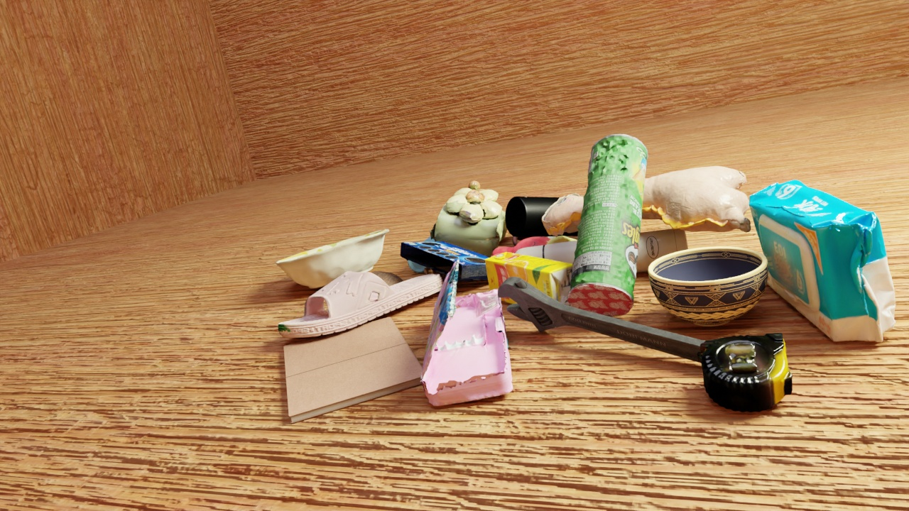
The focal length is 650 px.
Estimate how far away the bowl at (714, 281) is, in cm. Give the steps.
Opposite edges: (649, 283), (766, 283)
Real size across the view ~ 12.0 cm
Size in the image = 766 - 649 = 117 px
Distance = focal length * real size / size in the image = 650 * 12.0 / 117 = 66.7 cm
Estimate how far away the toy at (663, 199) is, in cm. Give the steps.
Opposite edges: (547, 208), (749, 206)
Real size across the view ~ 25.7 cm
Size in the image = sqrt((749 - 547)**2 + (208 - 206)**2) = 202 px
Distance = focal length * real size / size in the image = 650 * 25.7 / 202 = 82.7 cm
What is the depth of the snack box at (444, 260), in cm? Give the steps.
Opposite edges: (400, 244), (486, 272)
Real size across the view ~ 13.4 cm
Size in the image = sqrt((486 - 400)**2 + (272 - 244)**2) = 90 px
Distance = focal length * real size / size in the image = 650 * 13.4 / 90 = 96.8 cm
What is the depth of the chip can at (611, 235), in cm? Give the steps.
Opposite edges: (627, 135), (599, 314)
Real size across the view ~ 21.3 cm
Size in the image = sqrt((627 - 599)**2 + (314 - 135)**2) = 181 px
Distance = focal length * real size / size in the image = 650 * 21.3 / 181 = 76.5 cm
